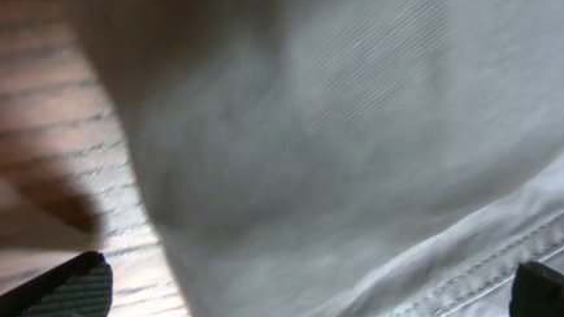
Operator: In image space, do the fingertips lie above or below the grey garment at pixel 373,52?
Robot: In the photo, the fingertips are below the grey garment at pixel 373,52.
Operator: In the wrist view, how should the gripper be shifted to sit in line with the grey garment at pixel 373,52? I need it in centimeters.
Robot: Slide 1.6 centimeters to the right and 4.3 centimeters up.
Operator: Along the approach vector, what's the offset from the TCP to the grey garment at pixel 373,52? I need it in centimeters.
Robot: About 3.1 centimeters, forward only.
